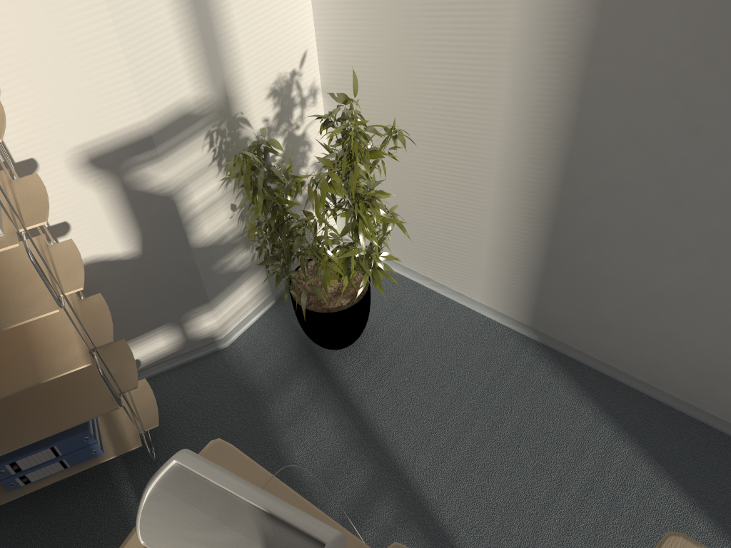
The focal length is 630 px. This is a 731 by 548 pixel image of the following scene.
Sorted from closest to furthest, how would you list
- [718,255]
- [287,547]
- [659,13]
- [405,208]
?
[287,547] < [659,13] < [718,255] < [405,208]

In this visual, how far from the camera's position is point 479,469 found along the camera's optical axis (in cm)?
228

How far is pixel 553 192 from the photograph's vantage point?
2.18 m

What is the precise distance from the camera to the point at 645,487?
2.21 m

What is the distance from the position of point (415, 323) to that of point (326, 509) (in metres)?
0.90

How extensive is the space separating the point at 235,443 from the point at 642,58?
189 cm

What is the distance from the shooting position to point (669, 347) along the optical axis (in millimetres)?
2284

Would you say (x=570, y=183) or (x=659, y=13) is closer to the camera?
(x=659, y=13)

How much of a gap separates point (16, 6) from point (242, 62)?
28.9 inches

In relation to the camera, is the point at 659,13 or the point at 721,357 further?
the point at 721,357

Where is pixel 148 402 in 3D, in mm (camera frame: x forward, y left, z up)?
(2401, 822, -486)

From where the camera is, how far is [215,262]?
2.49 meters

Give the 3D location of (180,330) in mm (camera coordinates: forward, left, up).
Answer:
(2590, 755, -229)

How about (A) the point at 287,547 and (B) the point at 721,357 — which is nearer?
(A) the point at 287,547

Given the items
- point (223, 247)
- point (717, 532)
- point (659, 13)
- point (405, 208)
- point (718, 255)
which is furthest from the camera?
point (405, 208)

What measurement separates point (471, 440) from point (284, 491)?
1055 mm

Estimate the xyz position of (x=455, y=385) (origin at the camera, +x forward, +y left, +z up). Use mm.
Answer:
(2538, -359, -448)

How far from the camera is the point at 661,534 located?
2.09m

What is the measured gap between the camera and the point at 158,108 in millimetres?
1974

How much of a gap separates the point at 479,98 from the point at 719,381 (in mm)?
1307

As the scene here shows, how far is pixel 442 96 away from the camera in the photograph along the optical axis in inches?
87.4

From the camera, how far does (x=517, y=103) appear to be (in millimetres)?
2048

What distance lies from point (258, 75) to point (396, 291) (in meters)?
1.15
